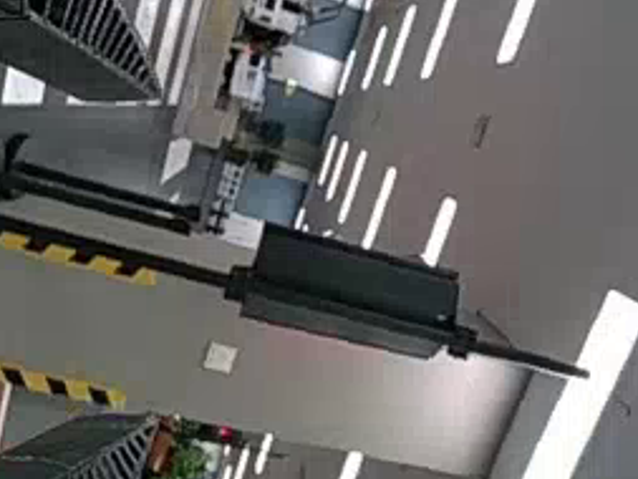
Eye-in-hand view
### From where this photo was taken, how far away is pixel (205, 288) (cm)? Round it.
248 cm

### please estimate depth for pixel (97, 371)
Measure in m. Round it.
2.48 m

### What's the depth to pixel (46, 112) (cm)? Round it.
286 cm

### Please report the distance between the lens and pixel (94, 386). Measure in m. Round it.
2.49 m

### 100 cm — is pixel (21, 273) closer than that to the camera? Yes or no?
No

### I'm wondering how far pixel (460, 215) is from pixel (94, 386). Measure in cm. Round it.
289 cm

